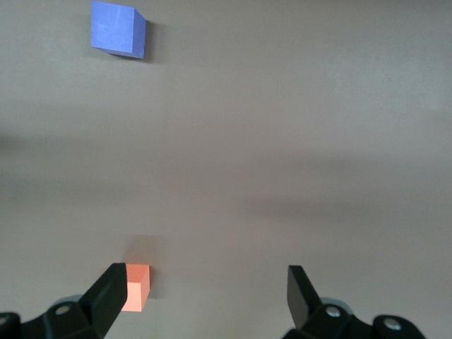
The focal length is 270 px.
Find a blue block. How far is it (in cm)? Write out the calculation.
Location: (118, 26)
Endpoints: (91, 25), (144, 34)
Size in pixels = sqrt((144 - 91)**2 + (34 - 25)**2) = 54 px
True size ~ 7.6 cm
Depth = focal length * true size / size in pixels = 270 * 7.6 / 54 = 38.0 cm
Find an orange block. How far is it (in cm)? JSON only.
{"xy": [138, 278], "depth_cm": 51.2}
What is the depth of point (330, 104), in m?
0.479
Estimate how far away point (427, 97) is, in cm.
48.1
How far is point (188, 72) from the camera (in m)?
0.459
